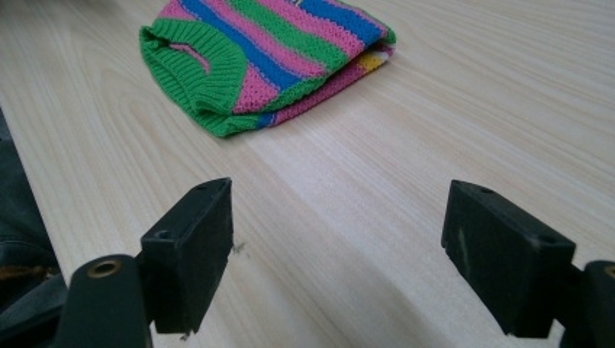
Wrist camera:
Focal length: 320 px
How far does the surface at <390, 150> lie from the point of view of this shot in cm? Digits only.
17.0
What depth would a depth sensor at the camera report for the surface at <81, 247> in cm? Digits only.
15.1
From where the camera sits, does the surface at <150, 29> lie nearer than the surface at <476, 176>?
no
